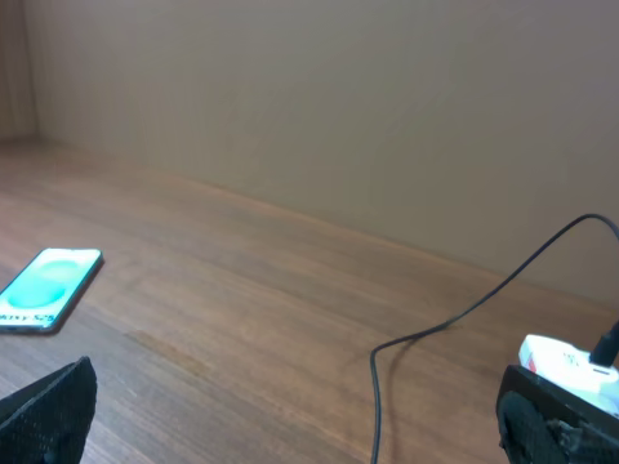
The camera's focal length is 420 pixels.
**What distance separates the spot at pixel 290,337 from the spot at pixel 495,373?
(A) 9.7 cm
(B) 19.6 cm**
(B)

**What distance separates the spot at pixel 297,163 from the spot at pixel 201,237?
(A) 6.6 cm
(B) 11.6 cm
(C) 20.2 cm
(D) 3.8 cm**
(C)

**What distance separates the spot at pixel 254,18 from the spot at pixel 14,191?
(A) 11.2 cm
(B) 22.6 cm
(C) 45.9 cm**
(C)

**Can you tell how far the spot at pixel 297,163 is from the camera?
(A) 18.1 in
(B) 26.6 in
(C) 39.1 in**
(B)

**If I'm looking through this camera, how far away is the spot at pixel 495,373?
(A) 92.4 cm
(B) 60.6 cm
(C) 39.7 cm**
(C)

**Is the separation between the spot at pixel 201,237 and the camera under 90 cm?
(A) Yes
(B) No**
(A)

